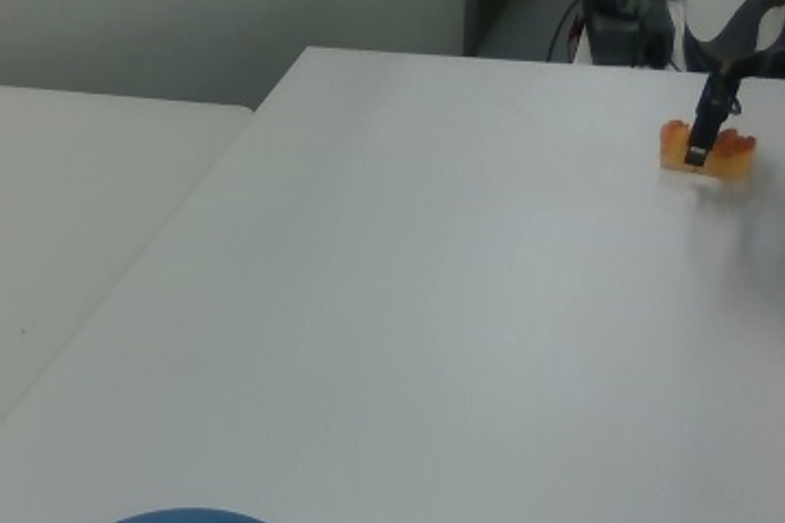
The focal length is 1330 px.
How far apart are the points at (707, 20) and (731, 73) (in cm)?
19.7
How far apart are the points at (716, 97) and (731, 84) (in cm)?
2.0
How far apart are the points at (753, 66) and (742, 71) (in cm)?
1.1
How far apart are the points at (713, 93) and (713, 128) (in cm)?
3.8
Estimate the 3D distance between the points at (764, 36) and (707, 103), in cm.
19.8
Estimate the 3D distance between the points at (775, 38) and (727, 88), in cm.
19.8
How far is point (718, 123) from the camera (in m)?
1.429
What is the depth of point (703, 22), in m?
1.243
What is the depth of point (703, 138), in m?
1.458
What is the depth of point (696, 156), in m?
1.491
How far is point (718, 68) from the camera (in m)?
1.417
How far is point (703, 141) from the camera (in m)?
1.455
